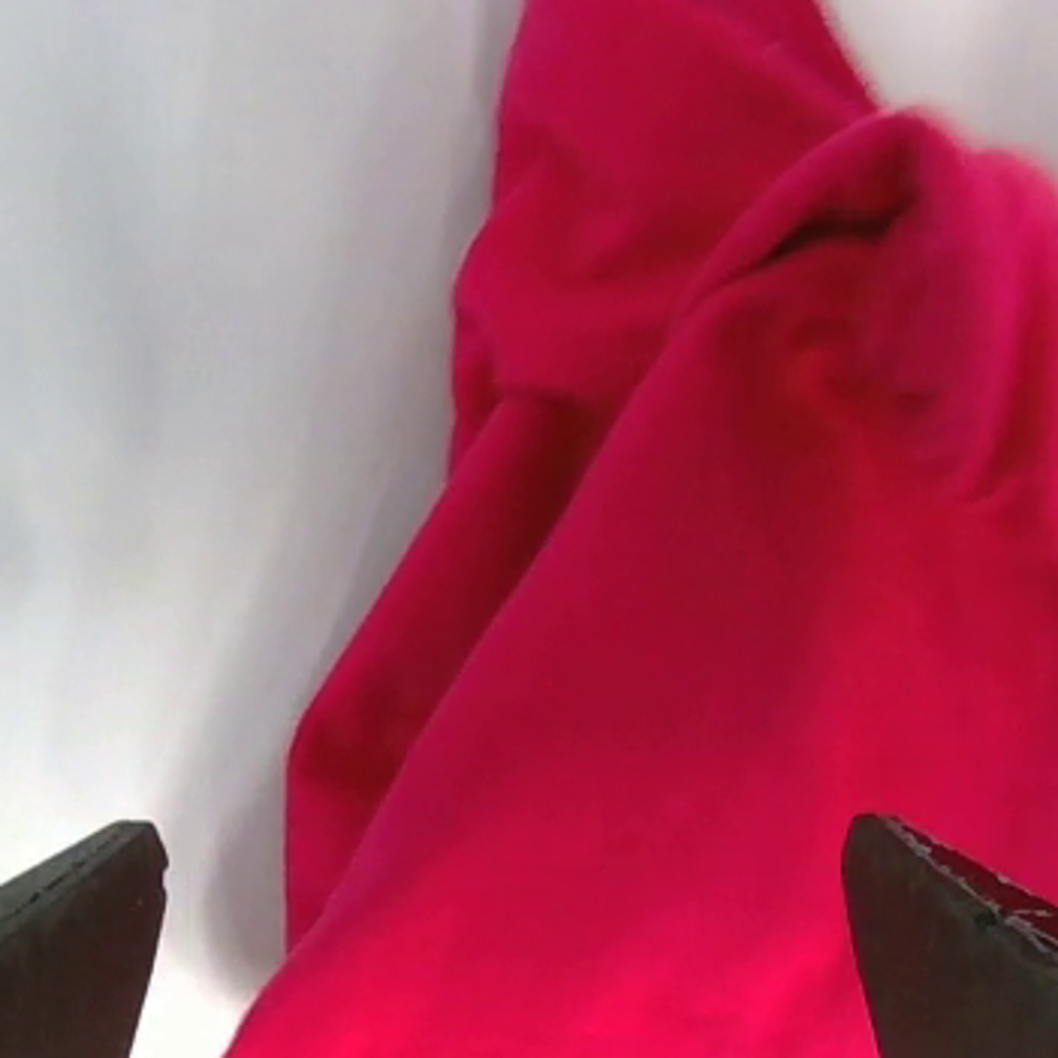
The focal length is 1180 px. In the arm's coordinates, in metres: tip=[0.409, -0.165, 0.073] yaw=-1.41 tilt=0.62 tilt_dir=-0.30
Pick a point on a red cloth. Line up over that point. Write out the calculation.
Red cloth: pixel (887, 486)
Where the gripper would land: (465, 796)
Gap right in the picture ~ 0.059 m
Gap up in the picture ~ 0.040 m
Picture right, in the arm's axes = (cos(yaw), sin(yaw)) = (cos(-1.41), sin(-1.41)) = (0.160, -0.987)
Picture up, in the arm's axes = (-sin(yaw), cos(yaw)) = (0.987, 0.160)
Move = gap right * picture right + gap up * picture up = 0.059 * (0.160, -0.987) + 0.040 * (0.987, 0.160) = (0.049, -0.052) m
New position = tip + move = (0.409, -0.165) + (0.049, -0.052) = (0.458, -0.217) m
Length of the move = sqrt(0.049**2 + (-0.052)**2) = 0.071 m
Already lined up (within 0.02 m)? 0.071 >= 0.02, so no
